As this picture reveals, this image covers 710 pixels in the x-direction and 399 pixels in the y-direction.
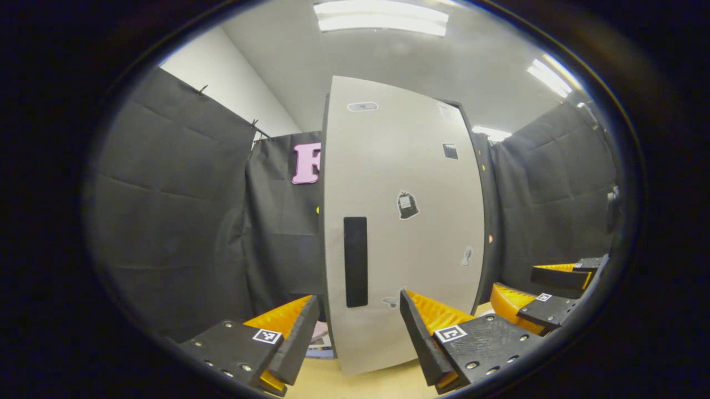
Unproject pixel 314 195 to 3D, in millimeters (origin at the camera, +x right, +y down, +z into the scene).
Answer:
(-254, -41, 1092)

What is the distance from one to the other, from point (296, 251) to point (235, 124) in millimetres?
1100

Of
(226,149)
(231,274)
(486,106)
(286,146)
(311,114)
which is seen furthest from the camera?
(311,114)

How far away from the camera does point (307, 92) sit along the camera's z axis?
204.1 cm

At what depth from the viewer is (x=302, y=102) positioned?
2.25 meters

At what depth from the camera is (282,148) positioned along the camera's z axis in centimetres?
121.5

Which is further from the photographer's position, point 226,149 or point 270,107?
point 270,107

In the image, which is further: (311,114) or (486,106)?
(311,114)

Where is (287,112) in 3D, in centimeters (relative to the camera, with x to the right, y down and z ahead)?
(-109.2, -163.1, 238.4)

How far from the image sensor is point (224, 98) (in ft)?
3.54

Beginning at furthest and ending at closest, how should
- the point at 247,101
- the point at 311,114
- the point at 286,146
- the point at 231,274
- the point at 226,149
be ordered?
the point at 311,114 → the point at 247,101 → the point at 286,146 → the point at 226,149 → the point at 231,274

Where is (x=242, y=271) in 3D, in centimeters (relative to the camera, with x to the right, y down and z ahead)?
(-69.5, 49.6, 86.1)

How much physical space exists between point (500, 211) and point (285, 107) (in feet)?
10.17

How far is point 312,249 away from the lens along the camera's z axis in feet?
3.20

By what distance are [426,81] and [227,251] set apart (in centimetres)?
282.1

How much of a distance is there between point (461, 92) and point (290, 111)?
8.690ft

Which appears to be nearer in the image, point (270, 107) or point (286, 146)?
point (286, 146)

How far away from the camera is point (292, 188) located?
1.11m

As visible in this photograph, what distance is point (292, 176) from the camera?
114.4cm

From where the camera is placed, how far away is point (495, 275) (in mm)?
719

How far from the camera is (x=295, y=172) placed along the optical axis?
1151 mm

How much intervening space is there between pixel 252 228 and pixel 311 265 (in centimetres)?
47.0

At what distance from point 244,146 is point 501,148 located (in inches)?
76.15
